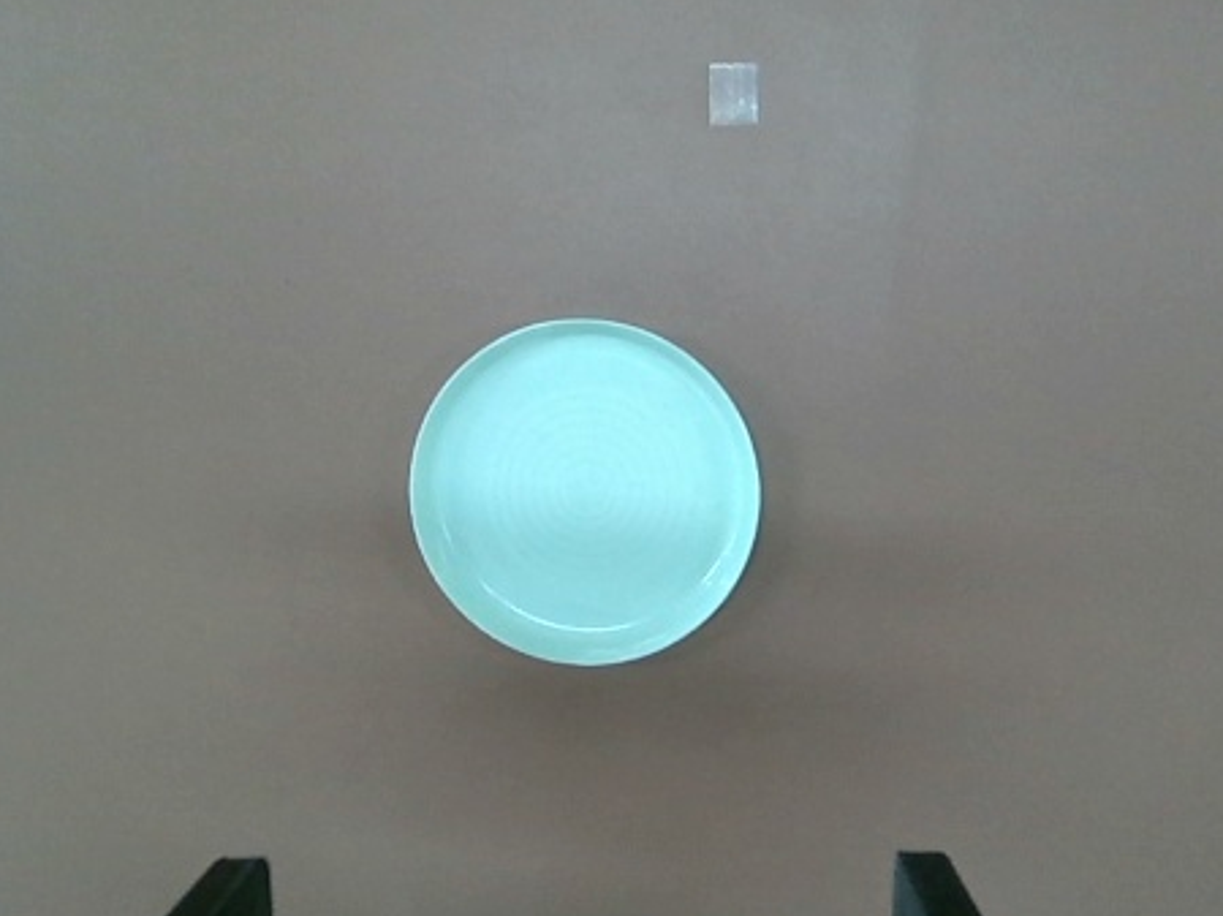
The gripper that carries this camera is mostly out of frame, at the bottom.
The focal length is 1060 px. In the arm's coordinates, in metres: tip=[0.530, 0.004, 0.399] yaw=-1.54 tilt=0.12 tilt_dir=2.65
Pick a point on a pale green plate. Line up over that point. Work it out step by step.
Pale green plate: pixel (585, 490)
Going straight down, the gripper lands at: (677, 448)
Offset right in the picture ~ -0.050 m
Offset up in the picture ~ -0.022 m
Picture right, in the arm's axes = (cos(yaw), sin(yaw)) = (cos(-1.54), sin(-1.54)) = (0.031, -1.000)
Picture up, in the arm's axes = (-sin(yaw), cos(yaw)) = (1.000, 0.031)
Move = offset right * picture right + offset up * picture up = -0.050 * (0.031, -1.000) + (-0.022) * (1.000, 0.031) = (-0.024, 0.049) m
Target = tip + move = (0.530, 0.004) + (-0.024, 0.049) = (0.506, 0.053) m
Length of the move = sqrt((-0.024)**2 + 0.049**2) = 0.055 m
Lined up before the move (within 0.02 m)? 0.055 >= 0.02, so no
